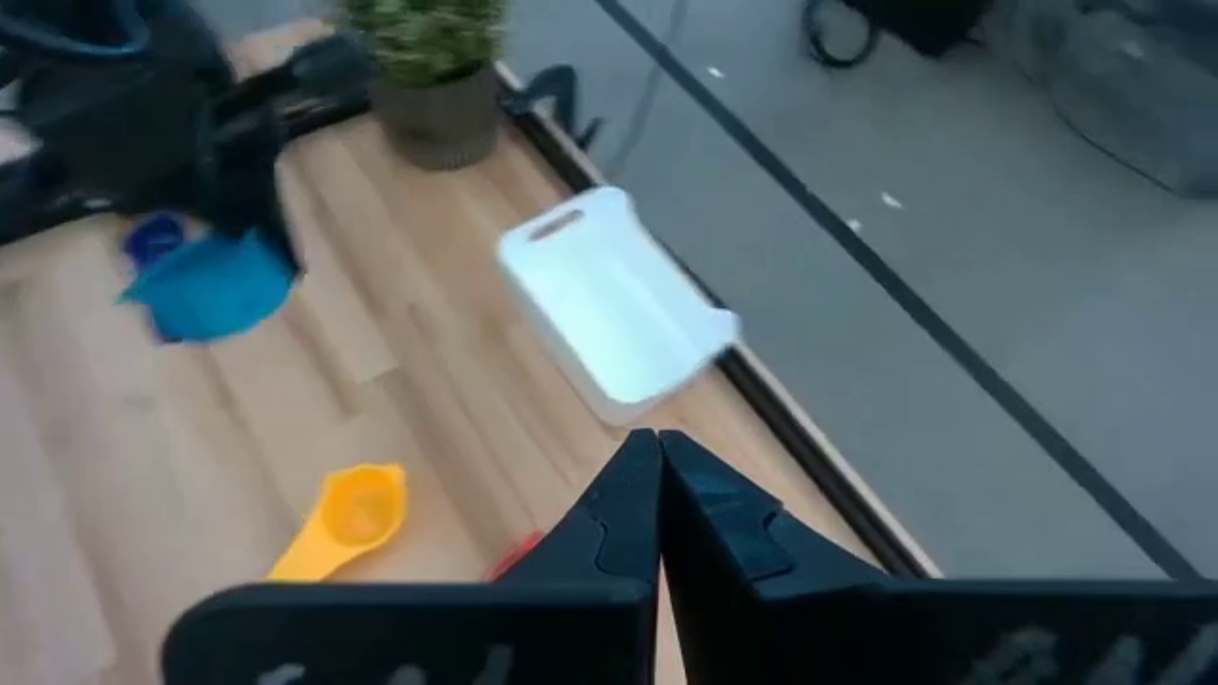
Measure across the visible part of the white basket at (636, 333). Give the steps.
Real size ≈ 20.2 cm
Edges: (547, 213), (681, 385)
Size in the image = sqrt((681 - 547)^2 + (385 - 213)^2) = 218 px
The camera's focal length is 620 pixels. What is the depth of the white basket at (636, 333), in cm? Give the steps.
Depth = focal length * real size / size in the image = 620 * 20.2 / 218 = 57.4 cm
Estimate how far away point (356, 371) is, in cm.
56.3
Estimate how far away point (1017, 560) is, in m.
1.433
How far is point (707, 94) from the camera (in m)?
2.057
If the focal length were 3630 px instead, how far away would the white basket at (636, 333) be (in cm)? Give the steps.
Depth = focal length * real size / size in the image = 3630 * 20.2 / 218 = 336.4 cm
